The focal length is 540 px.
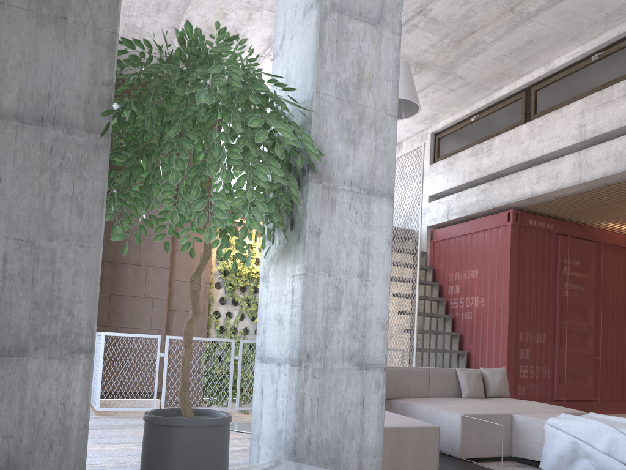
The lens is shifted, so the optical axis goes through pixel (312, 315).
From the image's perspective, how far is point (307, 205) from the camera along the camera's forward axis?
83.2 inches

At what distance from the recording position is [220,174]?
71.1 inches

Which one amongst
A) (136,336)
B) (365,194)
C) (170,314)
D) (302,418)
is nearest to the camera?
(302,418)

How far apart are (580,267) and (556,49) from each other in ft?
11.1

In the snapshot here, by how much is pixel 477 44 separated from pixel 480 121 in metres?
1.80

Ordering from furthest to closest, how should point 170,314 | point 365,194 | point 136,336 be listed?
point 170,314, point 136,336, point 365,194

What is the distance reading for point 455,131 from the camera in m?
9.40

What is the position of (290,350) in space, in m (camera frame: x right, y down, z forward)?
(-0.09, 0.14, 2.16)

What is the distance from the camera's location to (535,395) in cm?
825

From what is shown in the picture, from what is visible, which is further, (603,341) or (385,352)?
(603,341)

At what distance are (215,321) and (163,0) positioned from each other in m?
4.76

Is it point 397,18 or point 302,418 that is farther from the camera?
point 397,18

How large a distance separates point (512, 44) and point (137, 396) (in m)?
7.43

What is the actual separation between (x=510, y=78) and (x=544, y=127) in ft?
3.56

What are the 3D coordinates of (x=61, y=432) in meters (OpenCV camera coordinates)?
(-0.80, 0.37, 1.69)

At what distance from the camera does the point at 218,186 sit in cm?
257

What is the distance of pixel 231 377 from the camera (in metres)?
7.11

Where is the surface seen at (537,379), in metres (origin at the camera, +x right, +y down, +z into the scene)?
(3.46, 0.98, 8.27)

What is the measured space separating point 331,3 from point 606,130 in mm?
5841

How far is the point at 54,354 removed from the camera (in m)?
1.69

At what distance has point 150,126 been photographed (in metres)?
1.72

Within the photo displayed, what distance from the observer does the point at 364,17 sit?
2.25m
